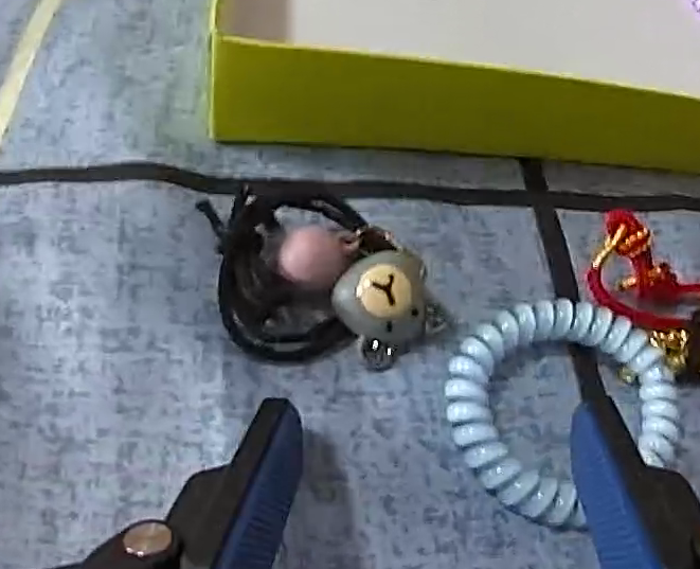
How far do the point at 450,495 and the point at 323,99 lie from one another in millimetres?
97

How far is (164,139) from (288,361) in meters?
0.071

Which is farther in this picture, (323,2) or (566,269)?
(323,2)

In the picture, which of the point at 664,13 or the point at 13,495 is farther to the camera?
the point at 664,13

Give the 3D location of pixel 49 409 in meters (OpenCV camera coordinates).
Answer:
(-0.063, 0.026, 0.125)

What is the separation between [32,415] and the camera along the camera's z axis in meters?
0.123

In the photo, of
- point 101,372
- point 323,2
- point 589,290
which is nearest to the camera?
point 101,372

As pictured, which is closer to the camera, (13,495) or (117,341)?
(13,495)

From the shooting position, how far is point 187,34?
0.193 meters

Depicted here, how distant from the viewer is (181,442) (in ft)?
0.413

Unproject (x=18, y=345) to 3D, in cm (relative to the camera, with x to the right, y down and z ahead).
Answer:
(-7.4, 1.4, 13.0)

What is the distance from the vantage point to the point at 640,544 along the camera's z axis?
7.6cm

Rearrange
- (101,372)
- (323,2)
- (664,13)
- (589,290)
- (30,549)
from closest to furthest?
(30,549) → (101,372) → (589,290) → (323,2) → (664,13)

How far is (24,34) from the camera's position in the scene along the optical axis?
184 mm

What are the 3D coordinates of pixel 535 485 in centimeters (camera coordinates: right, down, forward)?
(3.6, 4.1, 12.3)

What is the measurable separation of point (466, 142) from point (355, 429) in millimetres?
84

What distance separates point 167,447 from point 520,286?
0.298 ft

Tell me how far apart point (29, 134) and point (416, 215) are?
10.9 cm

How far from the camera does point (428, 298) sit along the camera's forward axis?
151 millimetres

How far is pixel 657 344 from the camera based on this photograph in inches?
5.84

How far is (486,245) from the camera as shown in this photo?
0.162 meters

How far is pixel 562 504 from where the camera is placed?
122 millimetres

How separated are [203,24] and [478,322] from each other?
0.427 feet
